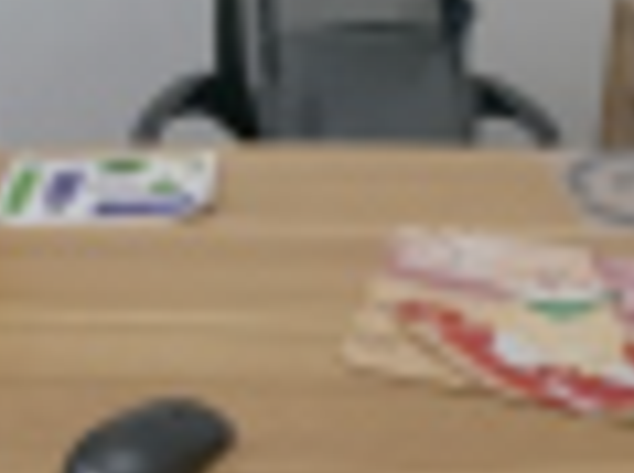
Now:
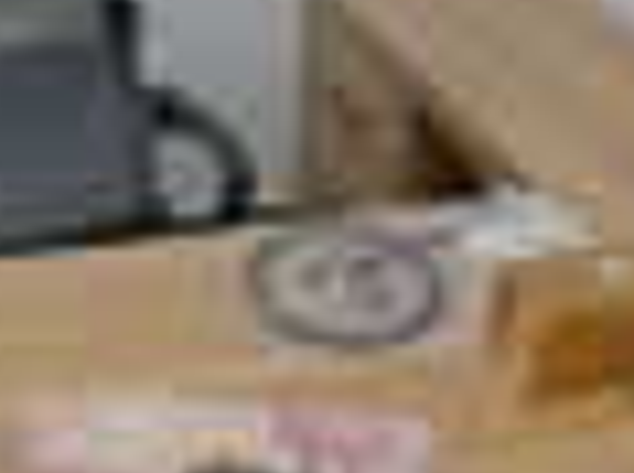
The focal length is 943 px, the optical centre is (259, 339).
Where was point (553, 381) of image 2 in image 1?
out of view
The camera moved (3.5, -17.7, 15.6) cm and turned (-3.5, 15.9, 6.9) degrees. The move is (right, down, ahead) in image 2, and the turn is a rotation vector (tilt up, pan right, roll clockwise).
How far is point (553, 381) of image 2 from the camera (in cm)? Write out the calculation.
In image 1: out of view, so can't triangulate
Estimated depth ≈ 61.5 cm
